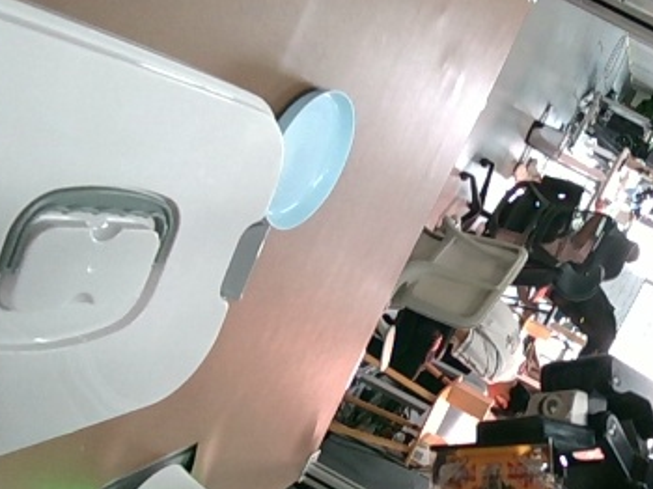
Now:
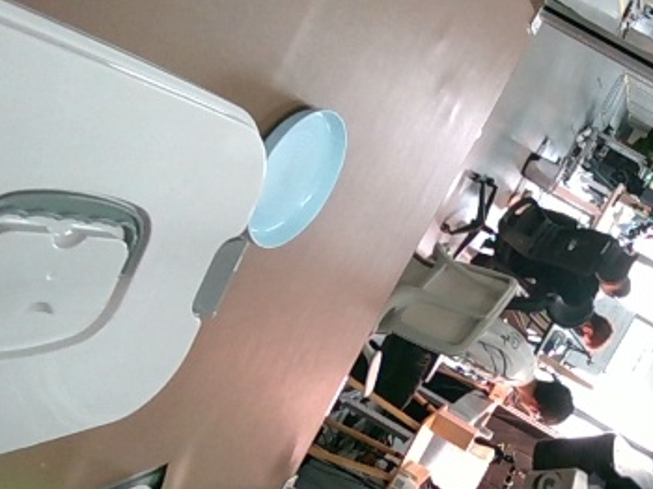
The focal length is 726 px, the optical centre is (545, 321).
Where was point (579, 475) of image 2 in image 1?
moved
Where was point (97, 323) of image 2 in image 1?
[134, 311]
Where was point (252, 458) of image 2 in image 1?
[276, 435]
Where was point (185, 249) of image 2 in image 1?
[211, 236]
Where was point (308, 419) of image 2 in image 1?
[329, 394]
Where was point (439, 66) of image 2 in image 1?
[441, 40]
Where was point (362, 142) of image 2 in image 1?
[370, 120]
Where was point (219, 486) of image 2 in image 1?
[246, 463]
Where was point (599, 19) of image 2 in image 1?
out of view
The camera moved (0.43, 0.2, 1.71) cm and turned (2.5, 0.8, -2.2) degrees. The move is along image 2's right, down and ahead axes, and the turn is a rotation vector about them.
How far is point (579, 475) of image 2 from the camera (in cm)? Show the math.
Match in image 1: it moved, so can't triangulate
Estimated depth: about 31.3 cm
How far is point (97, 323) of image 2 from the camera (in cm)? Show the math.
Match in image 1: (134, 311)
Lens distortion: small
Without the rotation = (134, 311) rotated by (-2.5, -0.8, 2.2) degrees = (121, 327)
Parallax in x = 121 - 97 = 24 px
Pixels from centre = 121 - 545 = -424 px
Depth = (focal length * move right - pixels from centre * move ahead) / parallax = (726 * 0.43 - (-424) * 1.71) / 24 = (312.18 - (-725.04)) / 24 = 1037.22 / 24 = 43.2 cm
